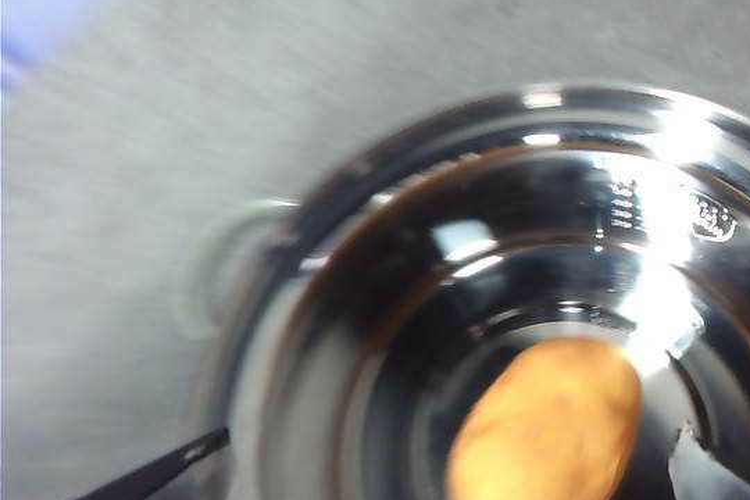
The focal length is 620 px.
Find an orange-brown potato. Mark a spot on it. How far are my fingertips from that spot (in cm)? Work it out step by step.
Where the fingertips would meet: at (455, 445), depth ≈ 13.4 cm
Orange-brown potato: at (545, 453), depth ≈ 21.5 cm
Ahead = object depth - fingertip depth = 21.5 - 13.4 = 8.1 cm
Right of the fingertips ≈ 3.1 cm
Down from the fingertips ≈ 1.8 cm
Total distance = √(ahead² + right² + down²) = √(8.1² + 3.1² + 1.8²) = 8.9 cm
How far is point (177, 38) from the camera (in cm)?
49.2
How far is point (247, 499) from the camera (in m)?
0.216
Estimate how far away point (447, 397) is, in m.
0.297
